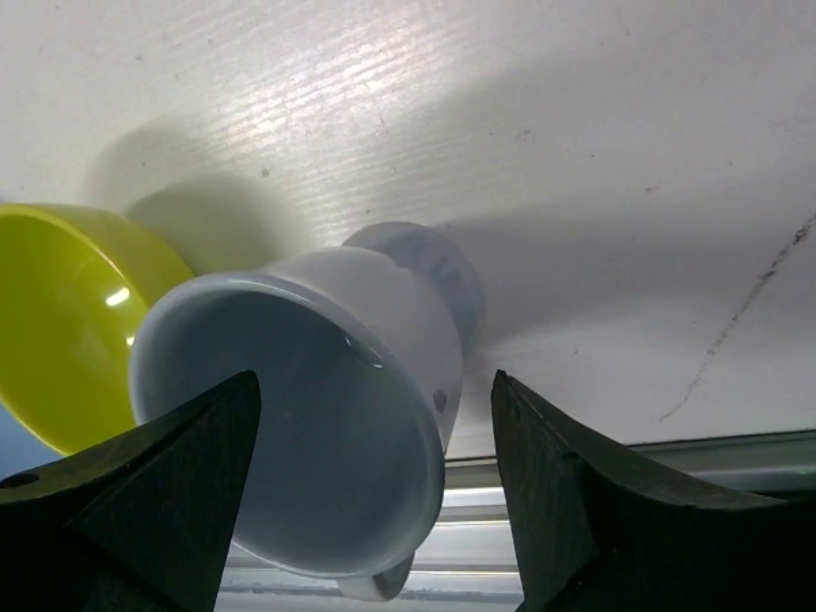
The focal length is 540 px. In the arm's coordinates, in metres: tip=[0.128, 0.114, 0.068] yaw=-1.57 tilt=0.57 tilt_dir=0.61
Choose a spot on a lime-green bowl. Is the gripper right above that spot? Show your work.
Lime-green bowl: at (53, 284)
Where the gripper would land: (437, 308)
Gap right in the image ≈ -0.165 m
Gap up in the image ≈ 0.000 m
Image right, in the arm's axes = (cos(yaw), sin(yaw)) = (cos(-1.57), sin(-1.57)) = (0.001, -1.000)
Image up, in the arm's axes = (-sin(yaw), cos(yaw)) = (1.000, 0.001)
Move = gap right * image right + gap up * image up = -0.165 * (0.001, -1.000) + 0.000 * (1.000, 0.001) = (0.000, 0.165) m
New position = tip + move = (0.128, 0.114) + (0.000, 0.165) = (0.128, 0.279) m
Length of the move = sqrt(0.000^2 + 0.165^2) = 0.165 m
Lined up (within 0.02 m)? 0.165 >= 0.02, so no
